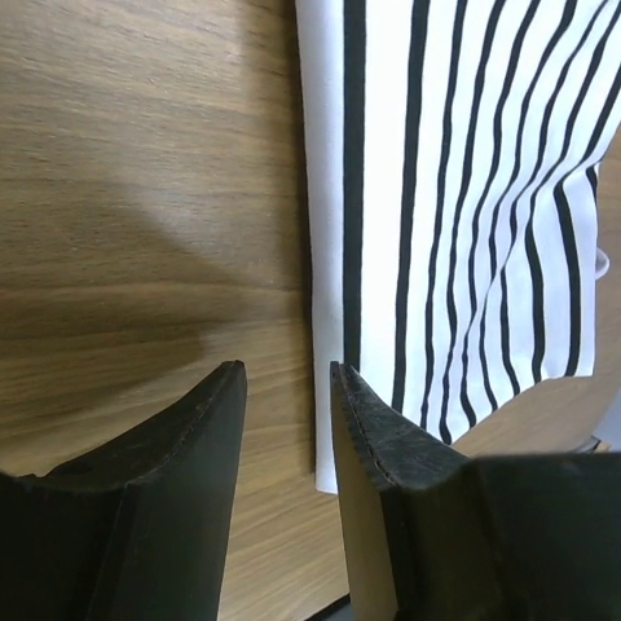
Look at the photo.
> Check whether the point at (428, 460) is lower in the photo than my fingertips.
Yes
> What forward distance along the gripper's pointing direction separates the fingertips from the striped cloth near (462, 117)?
8.9 cm
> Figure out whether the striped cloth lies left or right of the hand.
Right
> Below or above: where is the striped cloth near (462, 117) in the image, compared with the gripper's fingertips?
Above
